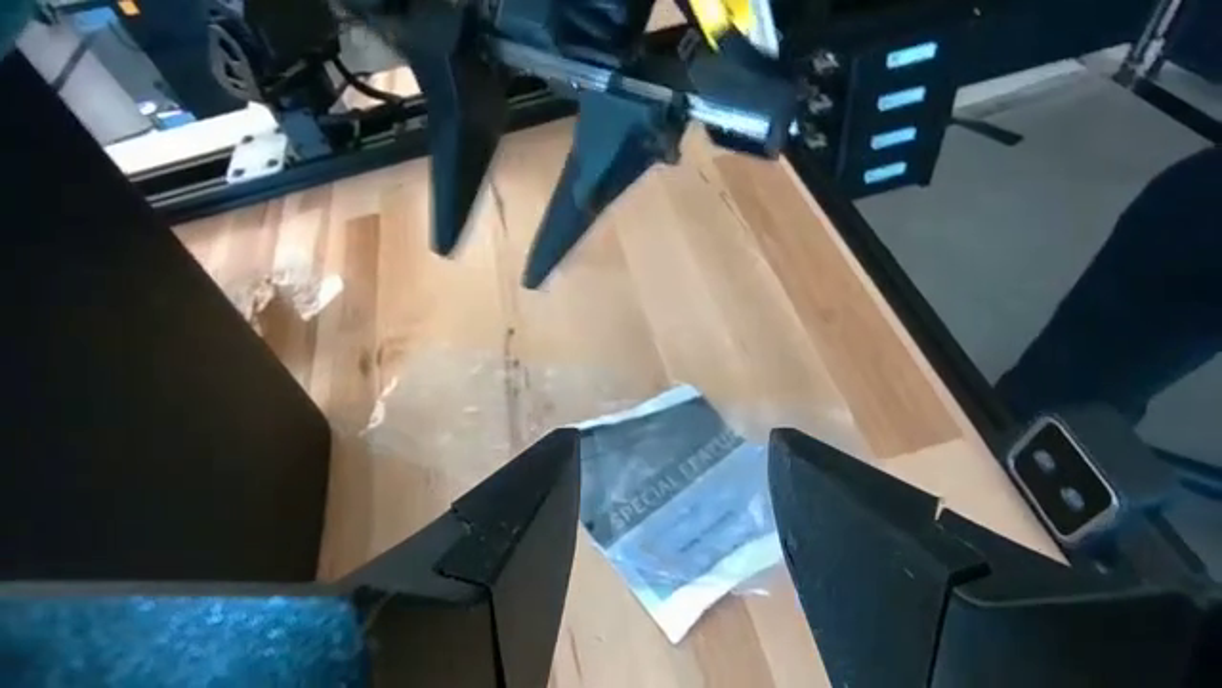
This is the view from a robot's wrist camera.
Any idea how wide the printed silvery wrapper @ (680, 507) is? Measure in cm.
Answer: 9.4
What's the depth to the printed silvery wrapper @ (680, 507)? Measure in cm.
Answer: 31.0
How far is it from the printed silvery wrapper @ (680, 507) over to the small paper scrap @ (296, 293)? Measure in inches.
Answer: 13.0
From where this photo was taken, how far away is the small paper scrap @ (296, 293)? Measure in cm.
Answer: 45.8
